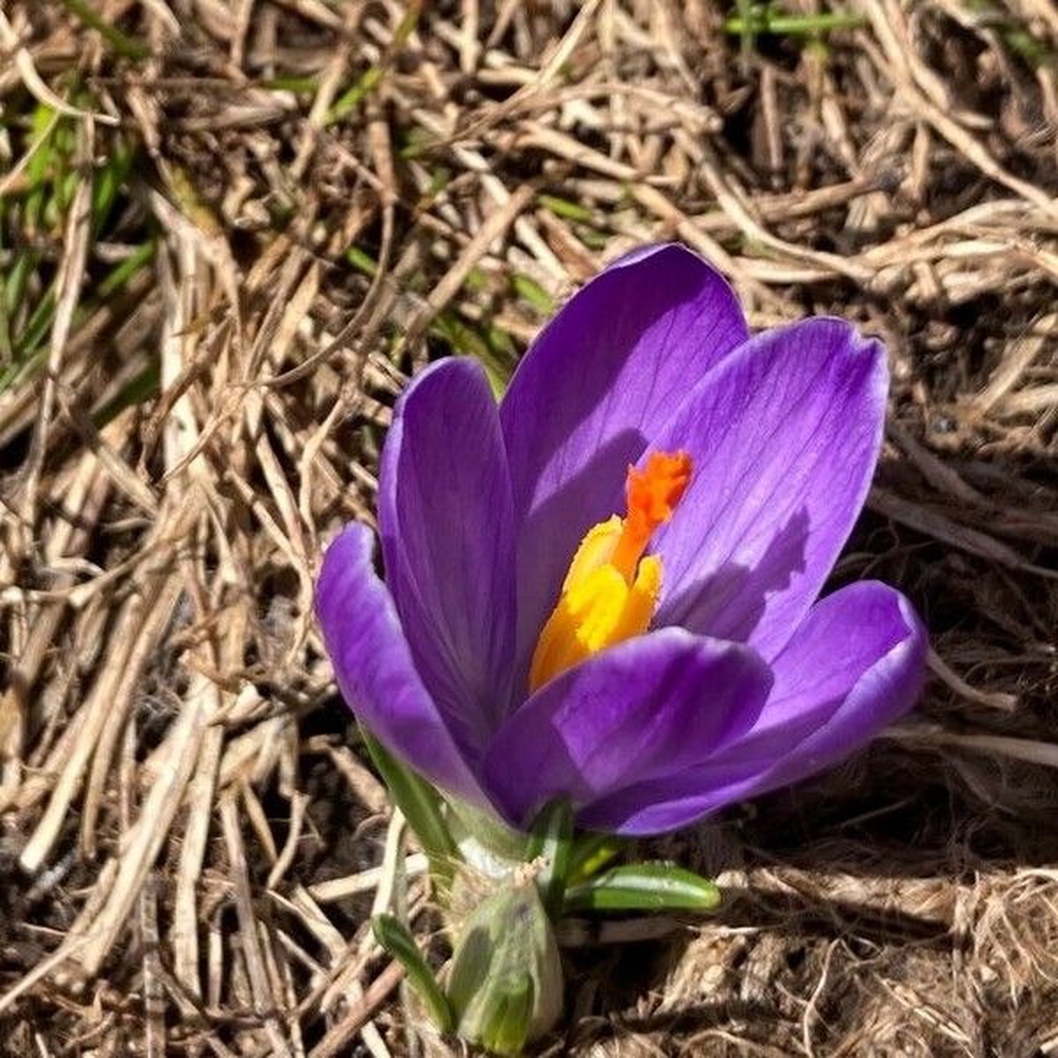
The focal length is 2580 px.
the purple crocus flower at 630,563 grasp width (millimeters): 53
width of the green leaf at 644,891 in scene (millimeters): 4
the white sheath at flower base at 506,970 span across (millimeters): 10
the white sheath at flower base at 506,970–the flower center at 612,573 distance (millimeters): 36
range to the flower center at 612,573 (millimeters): 215
